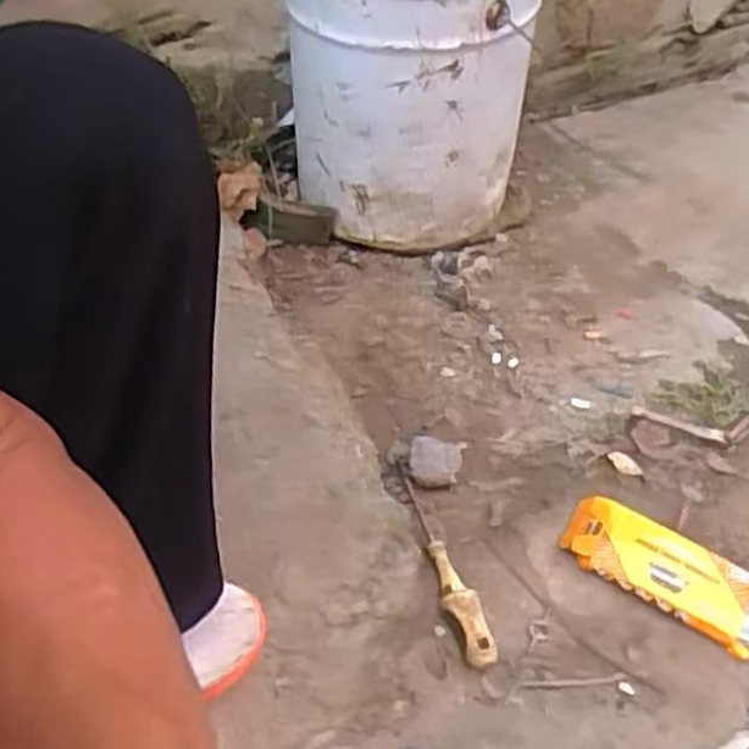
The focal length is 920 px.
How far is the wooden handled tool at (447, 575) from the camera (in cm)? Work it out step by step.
Edges: (400, 466), (489, 665)
Actual size across the view ≈ 19.6 cm
Size in pixels = √((489 - 400)² + (665 - 466)²) = 218 px
Distance from the camera = focal length × actual size / size in pixels = 920 × 19.6 / 218 = 82.7 cm
